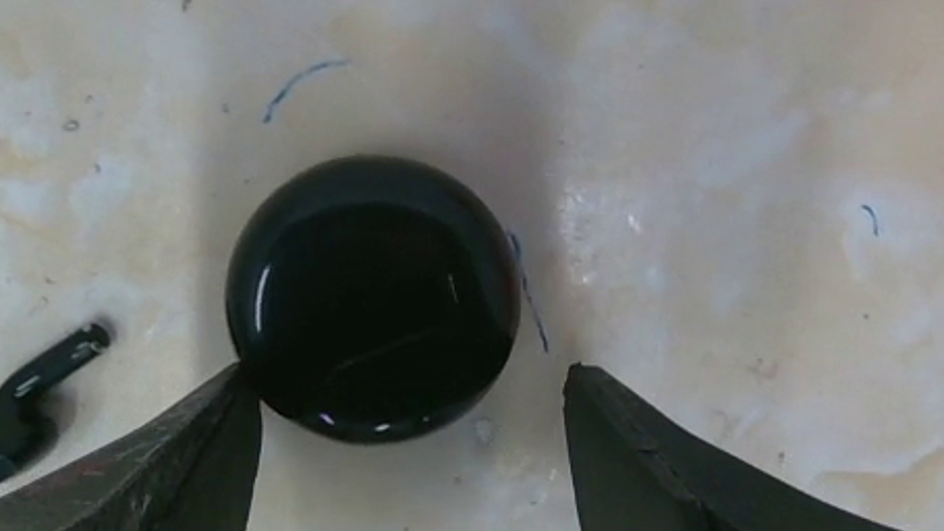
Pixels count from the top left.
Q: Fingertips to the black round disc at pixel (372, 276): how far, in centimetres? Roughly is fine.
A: Around 3 centimetres to the black round disc at pixel (372, 276).
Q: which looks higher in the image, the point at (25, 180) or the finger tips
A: In the image, the point at (25, 180) appears higher than the finger tips.
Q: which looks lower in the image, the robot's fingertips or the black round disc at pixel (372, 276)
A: The robot's fingertips are lower in the image.
